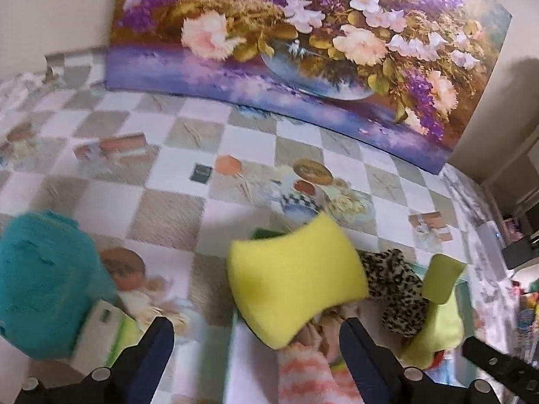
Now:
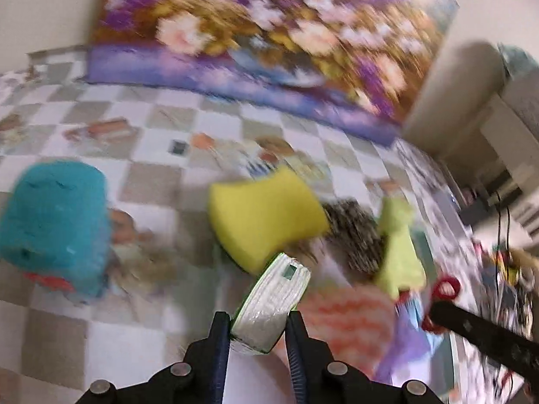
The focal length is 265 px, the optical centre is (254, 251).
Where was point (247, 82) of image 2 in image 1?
[283, 94]
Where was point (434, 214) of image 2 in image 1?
[477, 254]
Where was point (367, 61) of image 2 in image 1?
[418, 76]
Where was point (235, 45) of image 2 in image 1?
[270, 50]
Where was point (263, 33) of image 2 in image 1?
[301, 38]
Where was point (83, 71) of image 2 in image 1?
[101, 76]
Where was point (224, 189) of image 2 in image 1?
[248, 247]
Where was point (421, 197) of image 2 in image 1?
[466, 232]
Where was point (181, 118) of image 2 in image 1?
[206, 135]
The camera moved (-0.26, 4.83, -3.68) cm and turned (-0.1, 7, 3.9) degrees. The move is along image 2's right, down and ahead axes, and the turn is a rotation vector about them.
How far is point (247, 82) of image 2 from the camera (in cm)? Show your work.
Match in image 1: (283, 94)
Lens distortion: too large to triangulate
Depth by eye ≈ 36.5 cm
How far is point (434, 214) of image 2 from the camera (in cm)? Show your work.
Match in image 1: (477, 254)
Lens distortion: too large to triangulate
Depth by eye ≈ 42.4 cm
